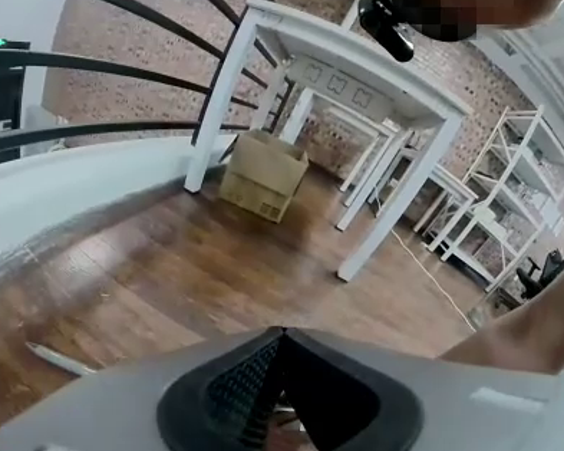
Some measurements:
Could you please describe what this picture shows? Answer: It shows a tilted view of a room with a brick wall, white tables, a cardboard box and a white shelving unit, with a dark gripper at the bottom edge.
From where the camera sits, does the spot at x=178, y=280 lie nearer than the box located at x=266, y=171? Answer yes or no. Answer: yes
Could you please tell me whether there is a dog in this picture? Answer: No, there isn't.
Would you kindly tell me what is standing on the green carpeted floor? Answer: The floor is actually brown wood, with furniture and a box on it.
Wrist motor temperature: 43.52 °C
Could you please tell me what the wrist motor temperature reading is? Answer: It is 43.52 °C.
